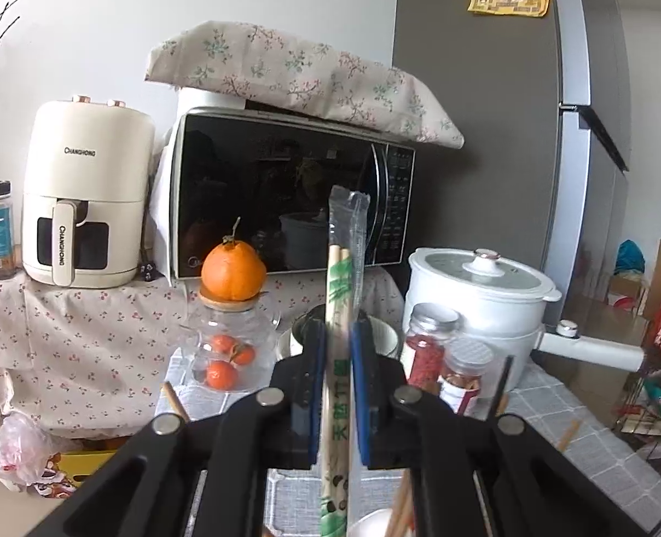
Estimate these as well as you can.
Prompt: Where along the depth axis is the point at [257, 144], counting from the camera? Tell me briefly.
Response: 46.9 centimeters or so.

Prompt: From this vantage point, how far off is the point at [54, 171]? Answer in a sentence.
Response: Its depth is about 35.6 centimeters.

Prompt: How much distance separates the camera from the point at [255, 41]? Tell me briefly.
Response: Roughly 39.7 centimeters from the viewpoint.

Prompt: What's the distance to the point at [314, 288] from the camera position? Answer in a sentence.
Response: It's roughly 64.5 centimeters from the lens.

